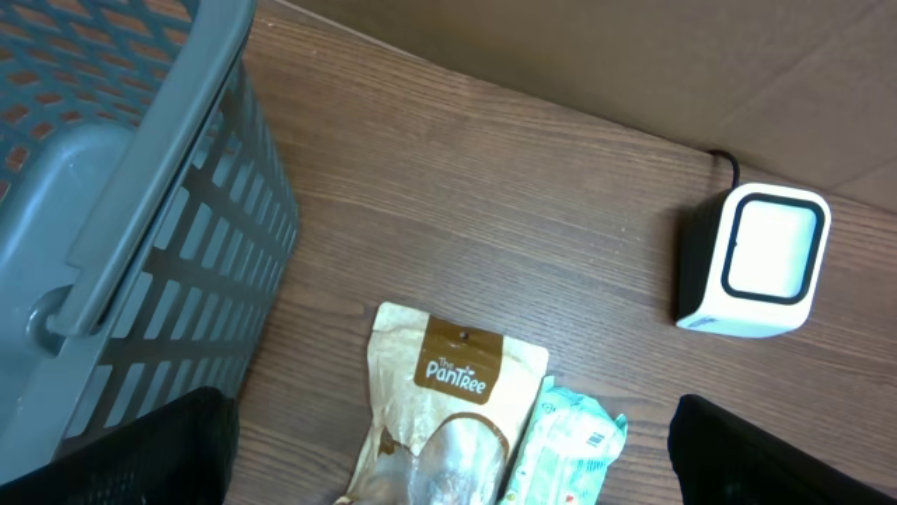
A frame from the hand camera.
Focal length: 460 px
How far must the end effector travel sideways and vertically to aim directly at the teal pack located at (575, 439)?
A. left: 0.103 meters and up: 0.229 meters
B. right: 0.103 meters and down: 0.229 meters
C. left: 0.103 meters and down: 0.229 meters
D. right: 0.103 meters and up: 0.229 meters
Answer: B
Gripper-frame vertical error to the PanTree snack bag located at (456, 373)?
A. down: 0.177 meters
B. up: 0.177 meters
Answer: A
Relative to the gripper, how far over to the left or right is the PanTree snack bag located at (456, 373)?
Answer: Right: 0.005 meters
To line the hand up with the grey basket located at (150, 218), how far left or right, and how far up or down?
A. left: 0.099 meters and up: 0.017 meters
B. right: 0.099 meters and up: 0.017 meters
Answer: A
